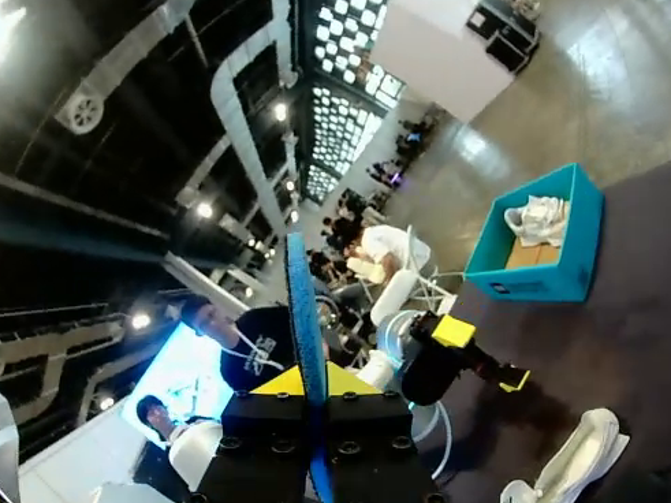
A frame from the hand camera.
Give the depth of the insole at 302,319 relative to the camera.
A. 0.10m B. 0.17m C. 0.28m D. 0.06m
A.
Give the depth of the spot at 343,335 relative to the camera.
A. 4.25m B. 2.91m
B.
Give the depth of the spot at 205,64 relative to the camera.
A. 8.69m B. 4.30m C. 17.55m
B.
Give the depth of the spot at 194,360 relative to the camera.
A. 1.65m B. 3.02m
A.
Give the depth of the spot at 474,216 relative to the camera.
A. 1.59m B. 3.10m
B.
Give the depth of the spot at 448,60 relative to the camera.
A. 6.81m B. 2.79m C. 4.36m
C.
